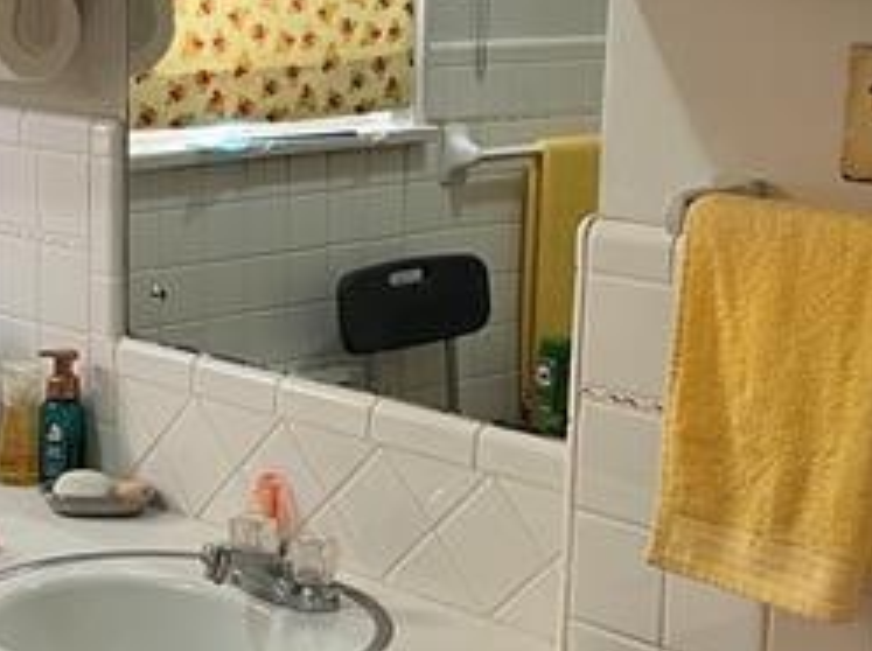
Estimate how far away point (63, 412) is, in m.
2.604
